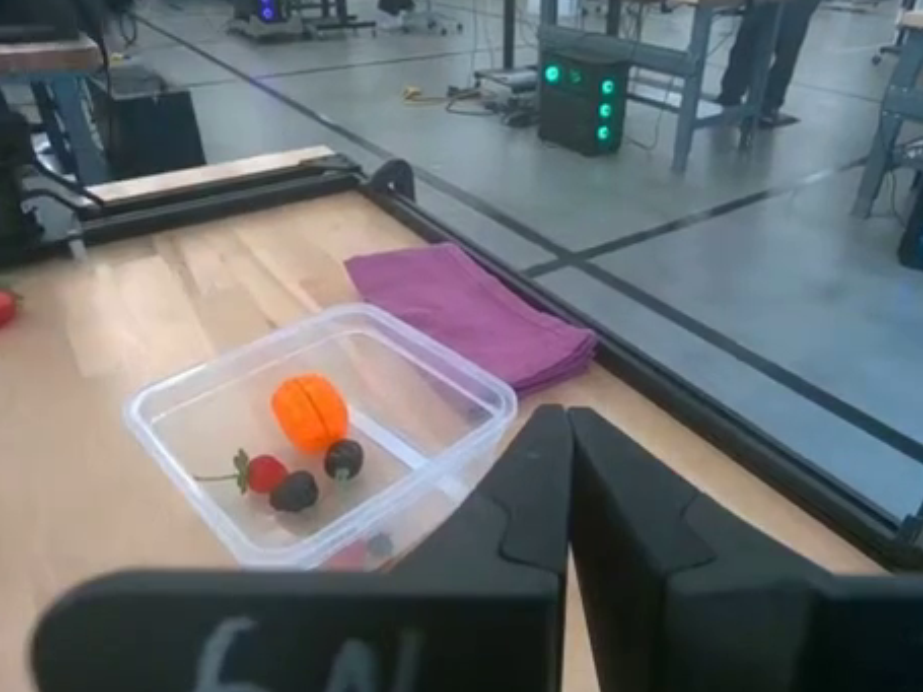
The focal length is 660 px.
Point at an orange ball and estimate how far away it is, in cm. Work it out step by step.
Location: (311, 406)
Opposite edges: (286, 378), (332, 442)
Span in pixels = sqrt((332 - 286)^2 + (442 - 378)^2) = 79 px
Real span ≈ 5.1 cm
Distance = focal length * real span / span in pixels = 660 * 5.1 / 79 = 42.6 cm
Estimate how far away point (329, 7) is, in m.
5.75
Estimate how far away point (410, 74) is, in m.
4.95
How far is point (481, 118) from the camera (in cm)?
408.7
